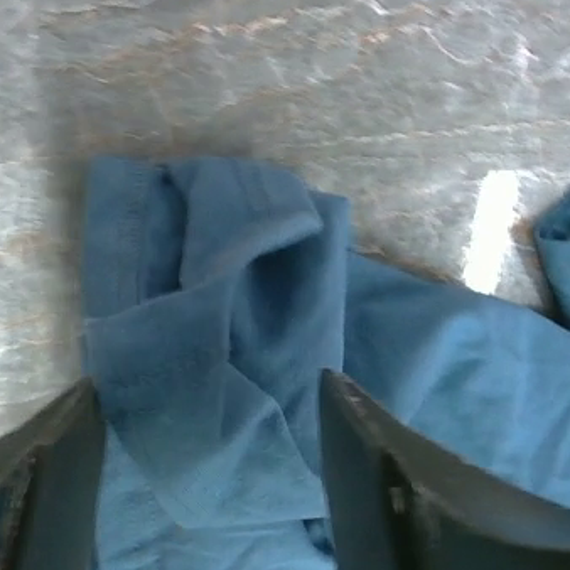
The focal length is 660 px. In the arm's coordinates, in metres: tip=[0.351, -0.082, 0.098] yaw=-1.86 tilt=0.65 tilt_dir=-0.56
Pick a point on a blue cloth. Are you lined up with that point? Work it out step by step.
Blue cloth: at (230, 289)
Going straight down, the gripper lands at: (186, 344)
Offset right in the picture ≈ 0.012 m
Offset up in the picture ≈ 0.014 m
Picture right, in the arm's axes = (cos(yaw), sin(yaw)) = (cos(-1.86), sin(-1.86)) = (-0.285, -0.958)
Picture up, in the arm's axes = (-sin(yaw), cos(yaw)) = (0.958, -0.285)
Move = offset right * picture right + offset up * picture up = 0.012 * (-0.285, -0.958) + 0.014 * (0.958, -0.285) = (0.010, -0.015) m
Goal = tip + move = (0.351, -0.082) + (0.010, -0.015) = (0.361, -0.097) m
Length of the move = sqrt(0.010^2 + (-0.015)^2) = 0.018 m
Lined up (within 0.02 m)? 0.018 < 0.02, so yes
